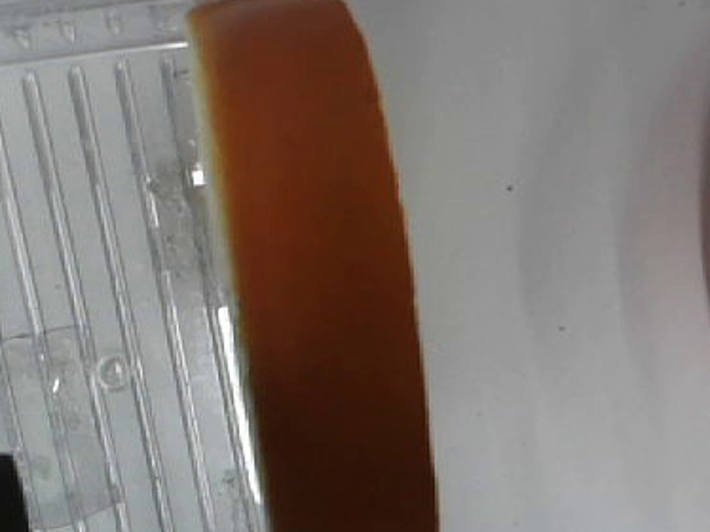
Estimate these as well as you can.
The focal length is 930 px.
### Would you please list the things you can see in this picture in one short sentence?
I can see a curved orange-brown object, a clear ribbed plastic item, a pale surface, and small parts of a dark and a reddish item at the edges.

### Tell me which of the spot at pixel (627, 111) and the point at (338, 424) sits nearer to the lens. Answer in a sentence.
That would be the point at (338, 424).

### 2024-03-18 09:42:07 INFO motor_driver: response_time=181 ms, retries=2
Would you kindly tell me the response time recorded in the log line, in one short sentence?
The recorded response time is 181 ms.

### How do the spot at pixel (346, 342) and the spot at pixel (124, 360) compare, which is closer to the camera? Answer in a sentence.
The spot at pixel (346, 342) is in front.

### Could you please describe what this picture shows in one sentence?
It is a close-up of a curved orange-brown object with a pale left edge, between a piece of clear ribbed plastic and a whitish surface.

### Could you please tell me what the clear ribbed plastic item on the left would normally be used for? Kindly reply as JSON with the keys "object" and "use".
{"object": "clear ribbed plastic tray or container", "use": "holding or storing things"}

